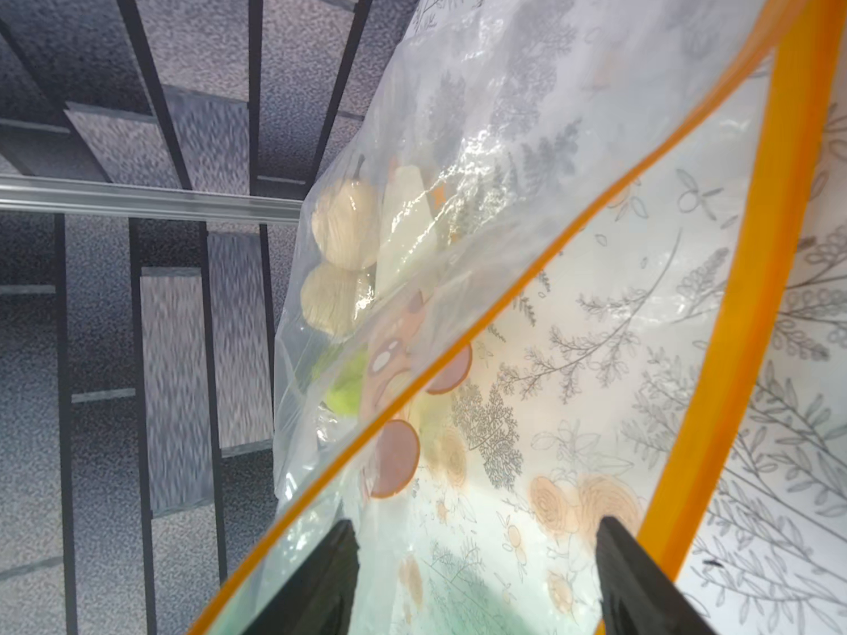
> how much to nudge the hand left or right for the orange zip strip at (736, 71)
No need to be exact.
8cm right
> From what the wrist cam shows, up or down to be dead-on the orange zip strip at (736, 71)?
up
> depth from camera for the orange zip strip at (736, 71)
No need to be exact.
11cm
